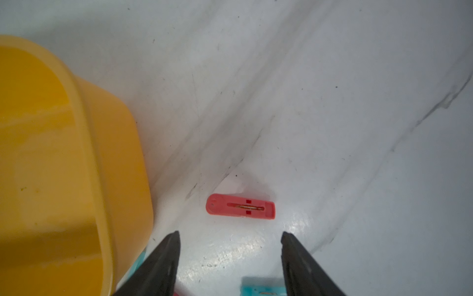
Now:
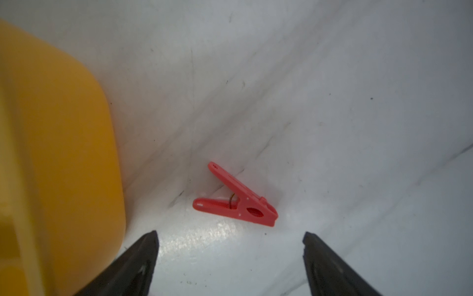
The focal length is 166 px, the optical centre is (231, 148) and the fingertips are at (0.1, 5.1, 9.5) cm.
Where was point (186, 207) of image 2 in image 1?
[200, 197]
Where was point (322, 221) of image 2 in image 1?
[315, 194]
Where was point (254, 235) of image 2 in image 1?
[258, 223]
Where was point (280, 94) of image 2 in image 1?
[263, 95]
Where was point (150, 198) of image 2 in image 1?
[170, 193]
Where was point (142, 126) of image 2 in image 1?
[161, 136]
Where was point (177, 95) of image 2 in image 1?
[184, 108]
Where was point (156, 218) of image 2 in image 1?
[176, 209]
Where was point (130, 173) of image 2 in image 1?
[154, 174]
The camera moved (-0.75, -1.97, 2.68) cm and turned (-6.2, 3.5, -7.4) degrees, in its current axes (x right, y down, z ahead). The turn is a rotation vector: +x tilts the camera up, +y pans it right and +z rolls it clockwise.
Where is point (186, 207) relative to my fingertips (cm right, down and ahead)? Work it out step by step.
Match in image 1: (200, 197)
Lens distortion: small
Corrected for the turn = (200, 197) rotated by (6.2, -3.5, 7.4) degrees = (185, 174)
Shift in y = 174 - 207 = -33 px
Pixels from centre = 174 - 148 = 26 px
Depth = (focal length × move down - pixels from centre × move ahead) / shift = (166 × (-1.97) - 26 × 2.68) / (-33) = (-327.02 - 69.68) / (-33) = -396.7 / (-33) = 12.0 cm
Right of the camera ≈ -3.2 cm
Down from the camera ≈ 4.0 cm
Offset = (right, down, depth) - fingertips = (-3.2, 4.0, 12.0) - (0.1, 5.1, 9.5) = (-3.3, -1.1, 2.5) cm
Would closing now pinch that exact spot? no
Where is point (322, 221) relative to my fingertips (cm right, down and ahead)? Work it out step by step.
Match in image 1: (315, 194)
Lens distortion: small
Corrected for the turn = (315, 194) rotated by (6.2, -3.5, 7.4) degrees = (296, 183)
Shift in y = 183 - 221 = -38 px
Pixels from centre = 183 - 148 = 35 px
Depth = (focal length × move down - pixels from centre × move ahead) / shift = (166 × (-1.97) - 35 × 2.68) / (-38) = (-327.02 - 93.8) / (-38) = -420.82 / (-38) = 11.1 cm
Right of the camera ≈ 6.1 cm
Down from the camera ≈ 4.6 cm
Offset = (right, down, depth) - fingertips = (6.1, 4.6, 11.1) - (0.1, 5.1, 9.5) = (6.0, -0.5, 1.6) cm
Would closing now pinch that exact spot? no
